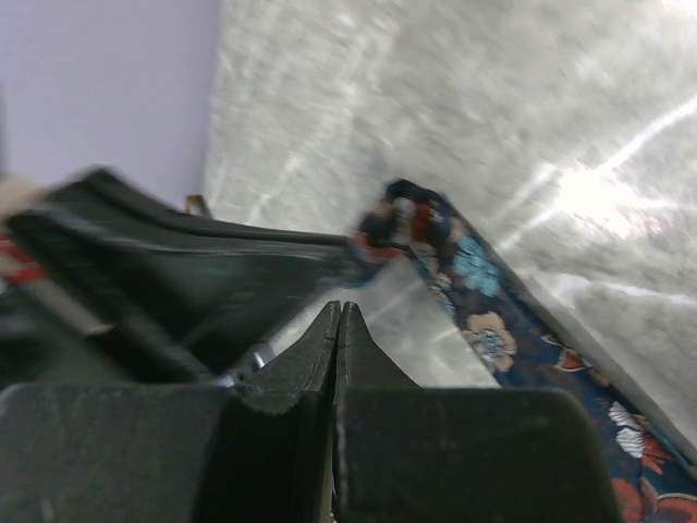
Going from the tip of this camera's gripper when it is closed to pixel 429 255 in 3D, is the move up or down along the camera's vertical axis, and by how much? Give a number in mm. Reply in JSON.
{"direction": "up", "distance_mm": 20}

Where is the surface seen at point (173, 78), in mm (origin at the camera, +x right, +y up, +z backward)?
(-191, 188, -444)

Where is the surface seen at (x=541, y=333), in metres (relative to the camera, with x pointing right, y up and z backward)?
(0.070, -0.028, -0.161)

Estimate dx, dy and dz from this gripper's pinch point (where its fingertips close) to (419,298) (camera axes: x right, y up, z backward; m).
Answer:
(0.039, -0.002, -0.081)

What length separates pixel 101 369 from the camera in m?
0.161

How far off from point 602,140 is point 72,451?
161 mm

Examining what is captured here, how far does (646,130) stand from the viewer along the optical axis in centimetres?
13.2

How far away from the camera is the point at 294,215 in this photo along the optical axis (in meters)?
0.336

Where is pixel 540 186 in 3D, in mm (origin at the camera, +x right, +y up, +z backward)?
(70, 28, -163)

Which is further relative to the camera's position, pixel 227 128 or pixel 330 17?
pixel 227 128

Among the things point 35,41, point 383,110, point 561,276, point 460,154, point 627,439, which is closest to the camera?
point 627,439

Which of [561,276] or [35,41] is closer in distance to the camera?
[561,276]

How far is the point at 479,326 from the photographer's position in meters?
0.182

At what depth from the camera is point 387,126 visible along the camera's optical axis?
231mm

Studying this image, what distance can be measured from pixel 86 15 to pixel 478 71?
1.227ft

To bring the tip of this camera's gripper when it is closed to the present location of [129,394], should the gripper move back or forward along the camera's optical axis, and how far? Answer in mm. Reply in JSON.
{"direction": "back", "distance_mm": 116}

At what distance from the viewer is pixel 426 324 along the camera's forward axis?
9.01 inches

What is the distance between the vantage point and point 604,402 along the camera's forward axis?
0.144 metres

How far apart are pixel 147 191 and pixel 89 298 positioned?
1.377 ft

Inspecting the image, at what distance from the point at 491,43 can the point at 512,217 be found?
2.78 inches

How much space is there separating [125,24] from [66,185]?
1.021 feet

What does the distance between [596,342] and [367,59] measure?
0.596ft

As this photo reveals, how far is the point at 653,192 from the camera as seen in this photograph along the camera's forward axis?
13.3 centimetres

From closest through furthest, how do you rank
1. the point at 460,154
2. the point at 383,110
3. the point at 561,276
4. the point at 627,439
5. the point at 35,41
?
the point at 627,439 < the point at 561,276 < the point at 460,154 < the point at 383,110 < the point at 35,41

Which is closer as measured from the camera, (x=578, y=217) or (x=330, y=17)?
(x=578, y=217)

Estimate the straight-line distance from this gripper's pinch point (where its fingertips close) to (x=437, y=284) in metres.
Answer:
0.068

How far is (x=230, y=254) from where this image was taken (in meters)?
0.171
